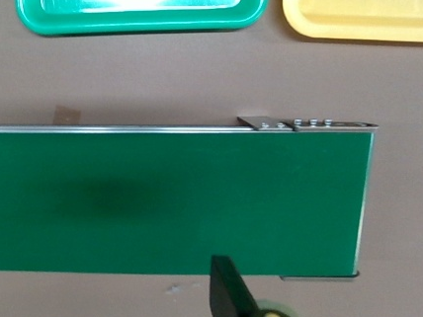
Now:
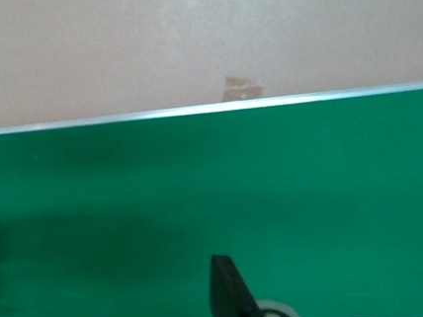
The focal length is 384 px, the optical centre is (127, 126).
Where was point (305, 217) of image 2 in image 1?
[74, 206]
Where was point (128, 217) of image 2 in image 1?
out of view
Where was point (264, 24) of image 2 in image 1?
[83, 72]
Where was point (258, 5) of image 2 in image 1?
[79, 58]
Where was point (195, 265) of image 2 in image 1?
[4, 229]
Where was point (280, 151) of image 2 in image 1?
[59, 163]
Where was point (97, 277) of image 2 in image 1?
out of view
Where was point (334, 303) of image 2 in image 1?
[90, 261]
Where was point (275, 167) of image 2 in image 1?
[55, 172]
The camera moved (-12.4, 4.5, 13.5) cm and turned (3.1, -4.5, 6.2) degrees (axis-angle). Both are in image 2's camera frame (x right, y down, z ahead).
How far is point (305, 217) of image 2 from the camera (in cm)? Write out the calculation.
Same point in image 1: (74, 206)
Lens distortion: small
With the camera's turn undone = (74, 206) rotated by (-3.1, 4.5, -6.2) degrees = (114, 231)
Disparity in x = 114 - 305 = -191 px
Pixels from centre = 114 - 127 = -13 px
Depth = (focal length * move right - pixels from centre * move ahead) / disparity = (384 * (-12.4) - (-13) * 13.5) / (-191) = (-4761.6 - (-175.5)) / (-191) = -4586.1 / (-191) = 24.0 cm
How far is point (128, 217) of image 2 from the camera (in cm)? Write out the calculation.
Same point in image 1: out of view, so can't triangulate
Estimated depth ≈ 24.7 cm
